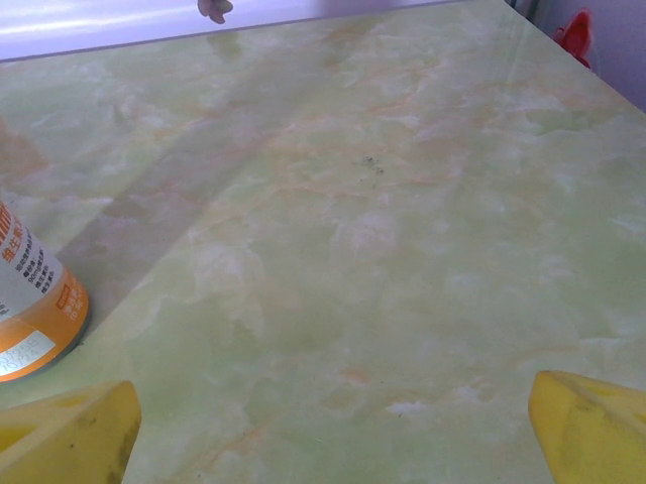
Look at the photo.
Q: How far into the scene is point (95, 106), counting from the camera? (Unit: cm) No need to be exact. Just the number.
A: 30
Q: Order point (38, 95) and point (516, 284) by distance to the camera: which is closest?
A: point (516, 284)
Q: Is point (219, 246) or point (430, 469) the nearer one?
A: point (430, 469)
